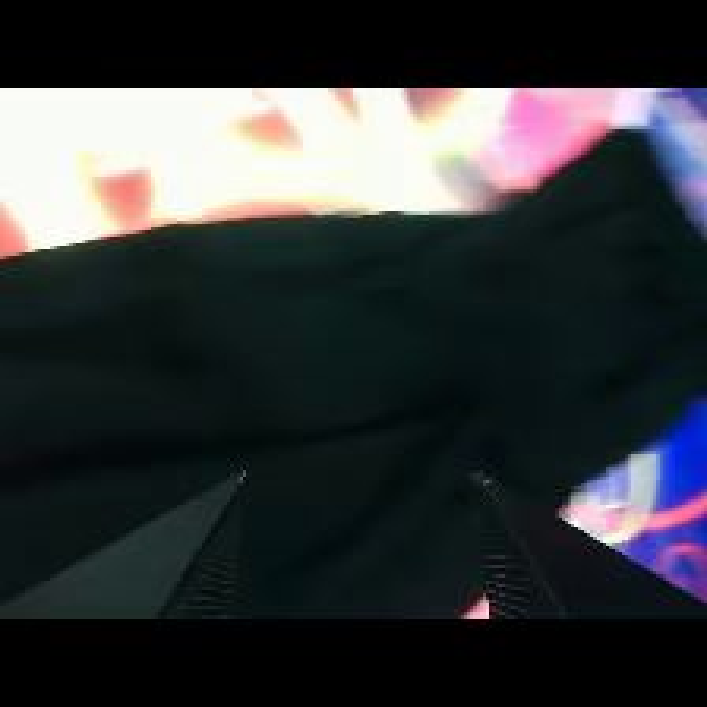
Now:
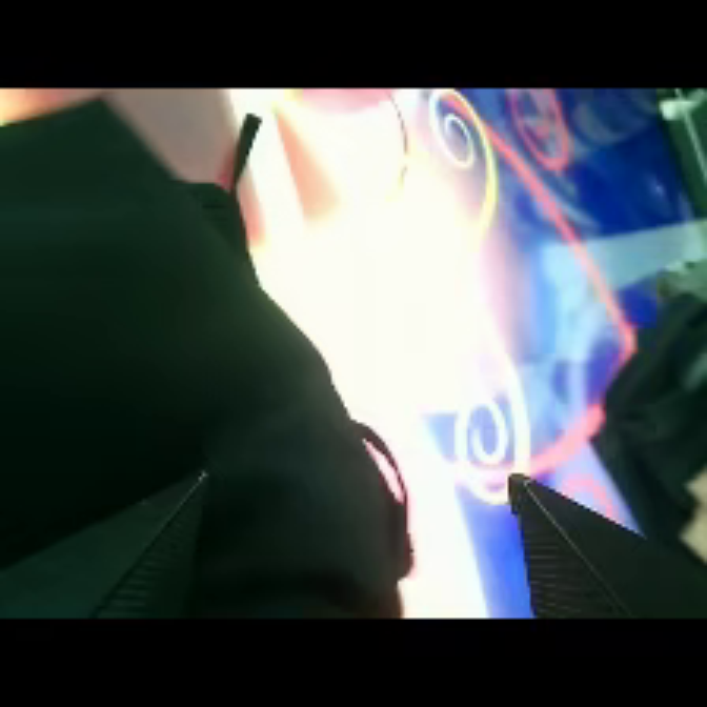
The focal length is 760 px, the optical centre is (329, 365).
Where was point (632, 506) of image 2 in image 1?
out of view
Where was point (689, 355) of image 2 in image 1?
out of view
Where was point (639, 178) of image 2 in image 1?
out of view
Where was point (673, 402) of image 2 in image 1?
out of view
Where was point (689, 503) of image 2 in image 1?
out of view
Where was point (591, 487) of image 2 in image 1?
out of view
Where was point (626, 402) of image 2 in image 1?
out of view
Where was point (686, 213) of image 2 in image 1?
out of view
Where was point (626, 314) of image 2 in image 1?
out of view
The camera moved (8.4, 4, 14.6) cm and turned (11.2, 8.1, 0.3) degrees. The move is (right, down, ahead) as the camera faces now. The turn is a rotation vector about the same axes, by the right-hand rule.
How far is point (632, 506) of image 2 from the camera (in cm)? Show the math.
Match in image 1: out of view, so can't triangulate
Depth ~ 49.3 cm
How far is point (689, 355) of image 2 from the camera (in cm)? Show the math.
Match in image 1: out of view, so can't triangulate
Depth ~ 55.2 cm
